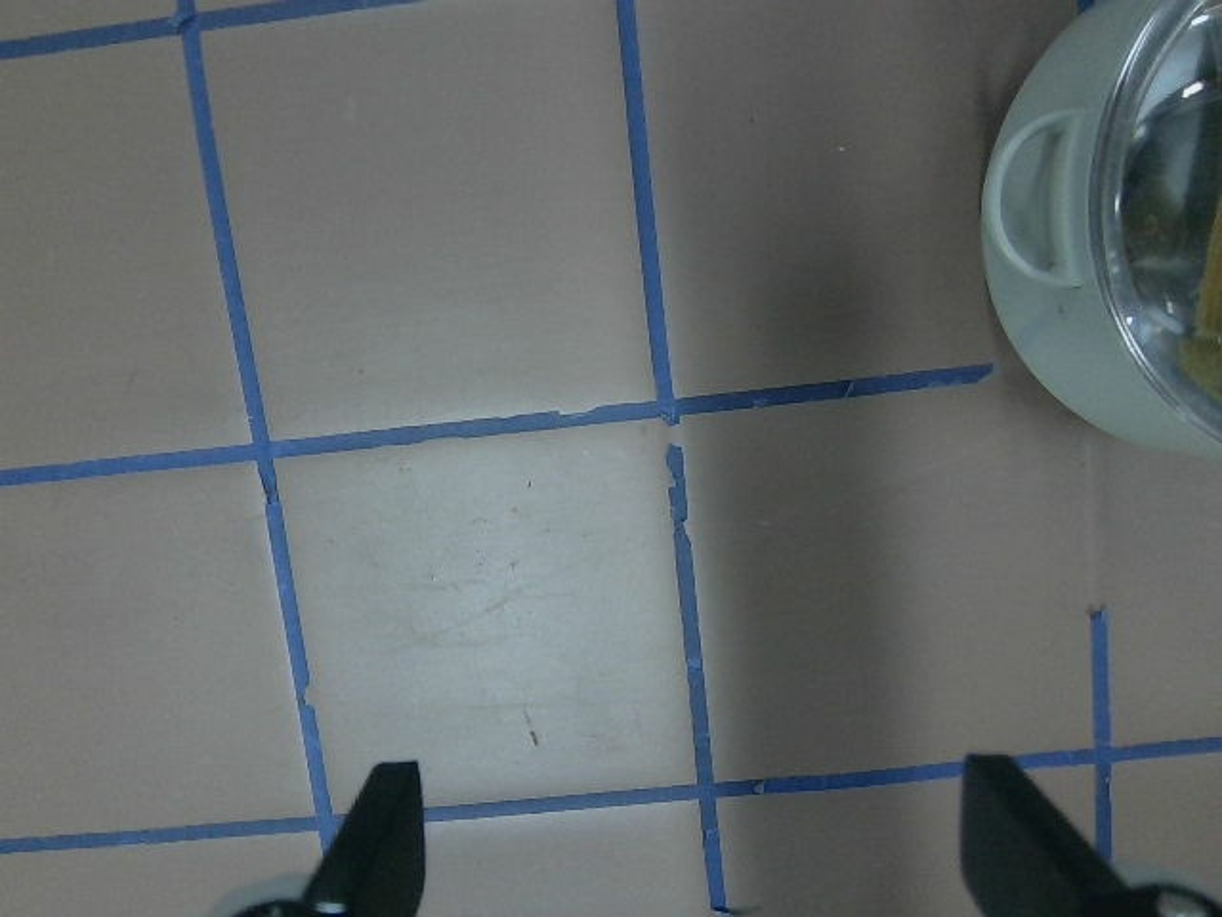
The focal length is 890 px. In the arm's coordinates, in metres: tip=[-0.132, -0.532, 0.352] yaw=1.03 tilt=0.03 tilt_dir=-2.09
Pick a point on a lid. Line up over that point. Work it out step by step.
Lid: at (1156, 224)
Spot straight below the gripper: (657, 491)
Offset right in the image ≈ 0.251 m
Offset up in the image ≈ 0.138 m
Image right, in the arm's axes = (cos(yaw), sin(yaw)) = (cos(1.03), sin(1.03)) = (0.515, 0.857)
Image up, in the arm's axes = (-sin(yaw), cos(yaw)) = (-0.857, 0.515)
Move = offset right × image right + offset up × image up = 0.251 × (0.515, 0.857) + 0.138 × (-0.857, 0.515) = (0.011, 0.286) m
Target = tip + move = (-0.132, -0.532) + (0.011, 0.286) = (-0.121, -0.246) m
Distance to move = √(0.011² + 0.286²) = 0.286 m
Lined up already (within 0.02 m)? 0.286 ≥ 0.02, so no
